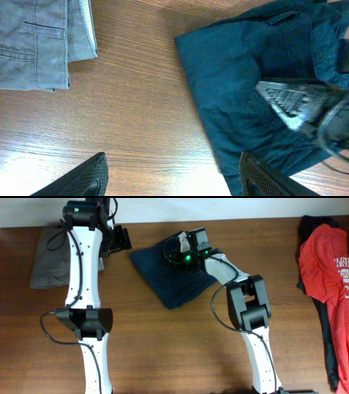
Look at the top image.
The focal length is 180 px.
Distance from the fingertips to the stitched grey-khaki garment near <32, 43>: 0.238 metres.
